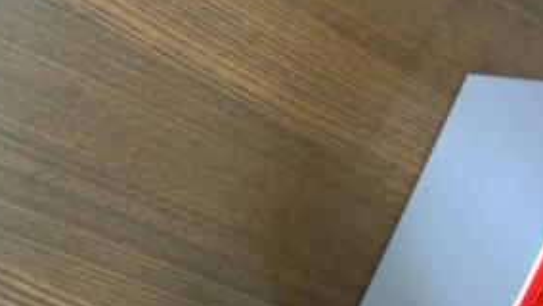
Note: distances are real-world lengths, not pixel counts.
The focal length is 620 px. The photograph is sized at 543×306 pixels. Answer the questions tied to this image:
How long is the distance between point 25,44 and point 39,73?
0.014 m

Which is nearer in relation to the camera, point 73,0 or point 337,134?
point 73,0

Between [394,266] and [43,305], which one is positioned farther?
[394,266]

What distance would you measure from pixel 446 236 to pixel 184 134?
125 mm

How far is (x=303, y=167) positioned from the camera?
0.303m

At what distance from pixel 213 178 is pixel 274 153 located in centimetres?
3.1

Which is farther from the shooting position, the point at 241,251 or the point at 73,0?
the point at 241,251

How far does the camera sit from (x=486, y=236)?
264 mm

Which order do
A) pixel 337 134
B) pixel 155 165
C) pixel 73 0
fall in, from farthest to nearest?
pixel 337 134 > pixel 155 165 > pixel 73 0

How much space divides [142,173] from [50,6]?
0.084m

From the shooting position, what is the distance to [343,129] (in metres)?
0.306

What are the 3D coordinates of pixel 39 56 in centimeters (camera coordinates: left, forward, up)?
(10.1, 25.9, 4.2)

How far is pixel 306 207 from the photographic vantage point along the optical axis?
1.009 ft

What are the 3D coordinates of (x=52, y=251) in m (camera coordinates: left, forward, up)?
(0.101, 0.276, -0.045)

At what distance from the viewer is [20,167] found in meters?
0.265

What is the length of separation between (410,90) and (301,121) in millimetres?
57

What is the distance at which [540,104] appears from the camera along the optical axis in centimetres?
26.6

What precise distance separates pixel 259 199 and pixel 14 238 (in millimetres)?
115

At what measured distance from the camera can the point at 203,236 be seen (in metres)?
0.295

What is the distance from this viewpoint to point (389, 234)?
32.3 centimetres

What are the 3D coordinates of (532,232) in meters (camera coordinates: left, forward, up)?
(-0.094, 0.242, -0.029)

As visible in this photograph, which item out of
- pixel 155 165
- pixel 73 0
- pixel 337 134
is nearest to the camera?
pixel 73 0

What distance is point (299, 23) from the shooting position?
290mm
